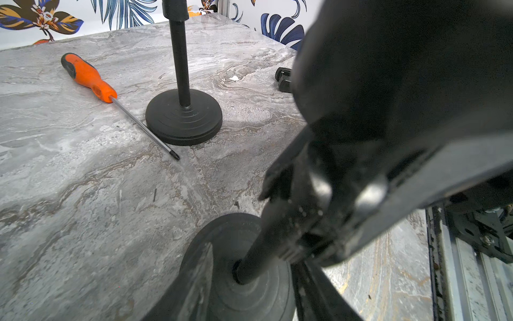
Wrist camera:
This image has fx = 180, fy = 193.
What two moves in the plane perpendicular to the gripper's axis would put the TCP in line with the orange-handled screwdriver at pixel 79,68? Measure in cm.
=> 25.7 cm to the left / 7.1 cm up
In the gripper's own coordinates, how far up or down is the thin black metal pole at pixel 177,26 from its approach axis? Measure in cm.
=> 11.3 cm up
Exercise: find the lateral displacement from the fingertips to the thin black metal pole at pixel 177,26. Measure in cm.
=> 8.0 cm to the left
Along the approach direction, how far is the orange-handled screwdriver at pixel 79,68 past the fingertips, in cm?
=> 22.7 cm
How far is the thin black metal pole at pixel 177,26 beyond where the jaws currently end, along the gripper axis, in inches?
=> 6.5 in
